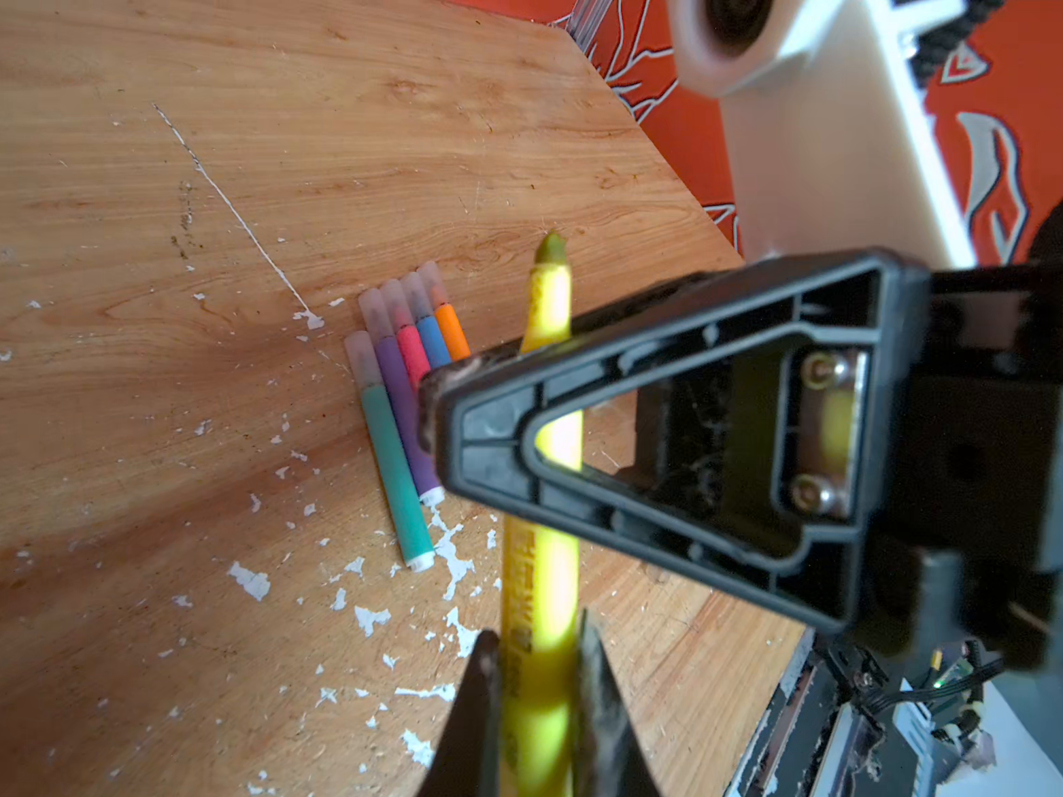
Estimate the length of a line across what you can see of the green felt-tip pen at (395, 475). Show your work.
Physical span ≈ 13.4 cm
Opposite edges: (355, 333), (423, 570)
Span in pixels = √((423 - 355)² + (570 - 333)²) = 247 px
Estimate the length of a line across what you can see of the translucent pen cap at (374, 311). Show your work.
Physical span ≈ 3.3 cm
Opposite edges: (367, 290), (383, 338)
Span in pixels = √((383 - 367)² + (338 - 290)²) = 51 px
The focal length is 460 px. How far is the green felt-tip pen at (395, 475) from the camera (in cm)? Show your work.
Distance from the camera = focal length · physical span / span in pixels = 460 · 13.4 / 247 = 25.0 cm
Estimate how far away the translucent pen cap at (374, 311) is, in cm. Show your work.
Distance from the camera = focal length · physical span / span in pixels = 460 · 3.3 / 51 = 29.8 cm
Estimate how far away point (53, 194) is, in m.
0.242
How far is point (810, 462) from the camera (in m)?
0.088
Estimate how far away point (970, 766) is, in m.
0.359
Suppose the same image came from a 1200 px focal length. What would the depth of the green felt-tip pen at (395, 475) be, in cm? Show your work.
Distance from the camera = focal length · physical span / span in pixels = 1200 · 13.4 / 247 = 65.1 cm
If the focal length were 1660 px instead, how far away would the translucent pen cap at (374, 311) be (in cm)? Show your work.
Distance from the camera = focal length · physical span / span in pixels = 1660 · 3.3 / 51 = 107.4 cm
